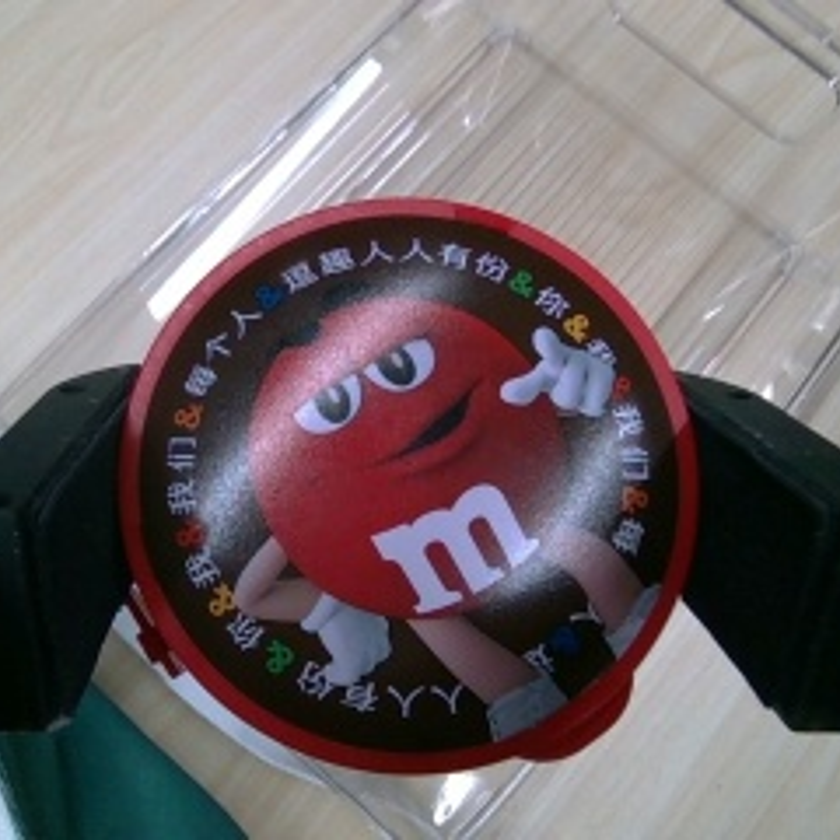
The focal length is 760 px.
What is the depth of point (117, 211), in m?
0.290
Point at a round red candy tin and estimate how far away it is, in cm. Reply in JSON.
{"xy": [411, 456], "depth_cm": 8.3}
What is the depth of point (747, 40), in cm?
32.1
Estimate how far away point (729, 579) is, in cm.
8.4
